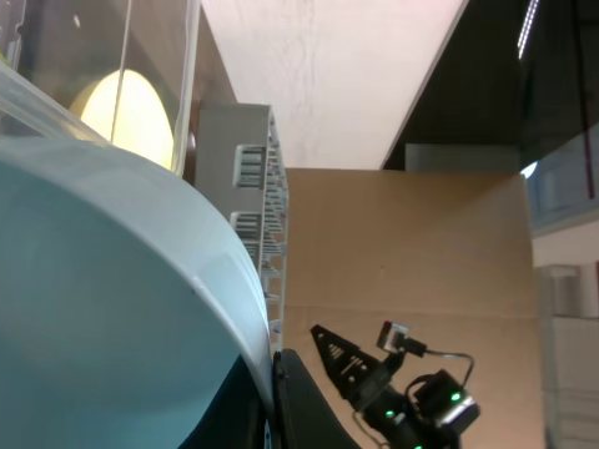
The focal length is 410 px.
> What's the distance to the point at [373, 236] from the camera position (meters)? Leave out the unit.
1.237
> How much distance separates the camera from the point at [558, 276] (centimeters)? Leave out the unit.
244.1
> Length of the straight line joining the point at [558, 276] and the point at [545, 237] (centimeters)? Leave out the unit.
35.2
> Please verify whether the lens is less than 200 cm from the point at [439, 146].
yes
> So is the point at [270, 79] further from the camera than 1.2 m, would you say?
no
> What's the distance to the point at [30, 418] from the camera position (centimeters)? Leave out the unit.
12.7
